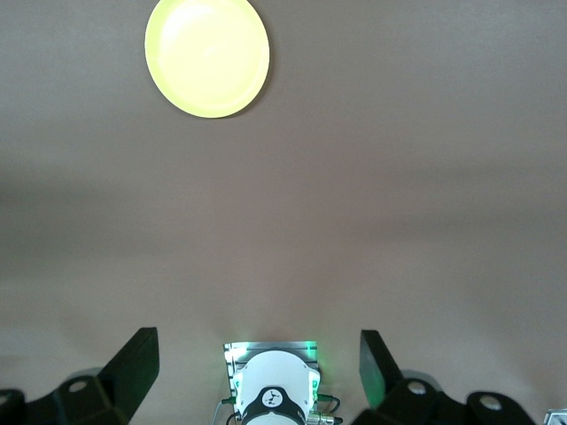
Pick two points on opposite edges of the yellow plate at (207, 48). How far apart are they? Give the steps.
Actual size ~ 18.5 cm
Edges: (146, 58), (268, 58)
Apparent size = 268 - 146 = 122 px
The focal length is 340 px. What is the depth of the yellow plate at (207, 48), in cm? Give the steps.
Distance from the camera = focal length * actual size / apparent size = 340 * 18.5 / 122 = 51.6 cm
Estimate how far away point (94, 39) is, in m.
0.519
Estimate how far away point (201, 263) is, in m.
0.656
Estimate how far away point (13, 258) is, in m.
0.659
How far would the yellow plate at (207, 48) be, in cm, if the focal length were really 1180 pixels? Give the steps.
Distance from the camera = focal length * actual size / apparent size = 1180 * 18.5 / 122 = 178.9 cm
